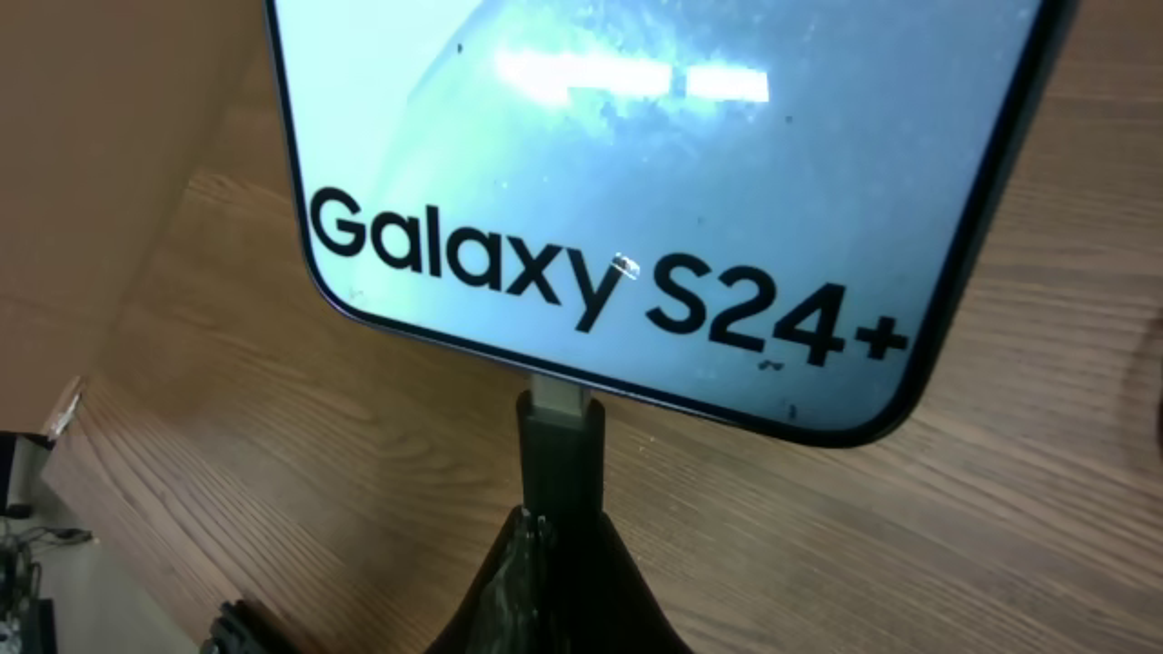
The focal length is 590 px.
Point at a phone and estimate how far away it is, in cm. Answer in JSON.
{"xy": [644, 197], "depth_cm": 5.6}
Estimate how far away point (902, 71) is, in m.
0.05
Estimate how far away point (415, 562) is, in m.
0.47
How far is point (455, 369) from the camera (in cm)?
50.3
